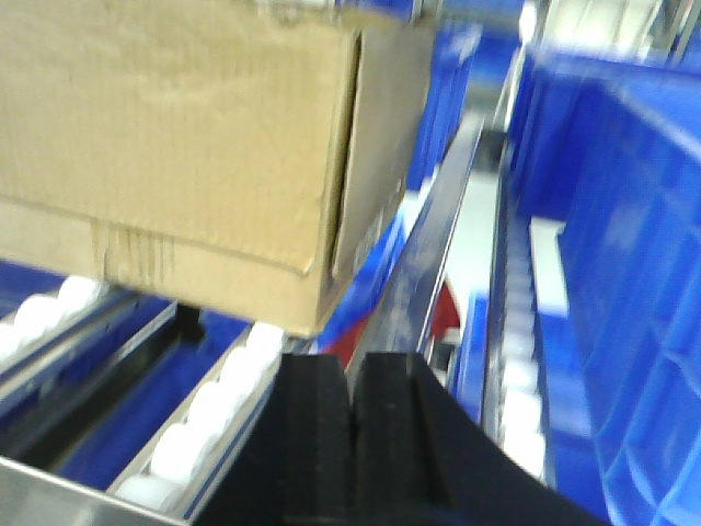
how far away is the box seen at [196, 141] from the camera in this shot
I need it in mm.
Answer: 326 millimeters
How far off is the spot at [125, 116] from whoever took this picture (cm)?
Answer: 33.1 centimeters
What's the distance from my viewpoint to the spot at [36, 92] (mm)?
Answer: 340 millimeters
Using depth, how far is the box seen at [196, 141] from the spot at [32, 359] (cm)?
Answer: 17.6 centimeters
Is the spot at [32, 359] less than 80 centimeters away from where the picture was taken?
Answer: yes
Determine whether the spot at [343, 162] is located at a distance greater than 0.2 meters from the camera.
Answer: yes
